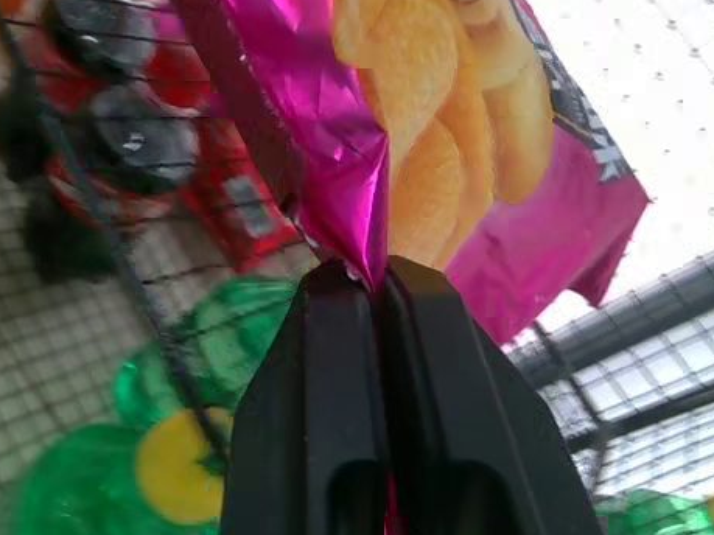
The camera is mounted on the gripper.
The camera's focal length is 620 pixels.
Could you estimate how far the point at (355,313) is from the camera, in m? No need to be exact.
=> 0.07 m.
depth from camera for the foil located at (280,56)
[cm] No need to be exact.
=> Estimated at 10 cm.
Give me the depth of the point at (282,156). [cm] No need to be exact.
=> It's 10 cm away.
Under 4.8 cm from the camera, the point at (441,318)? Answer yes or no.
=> No
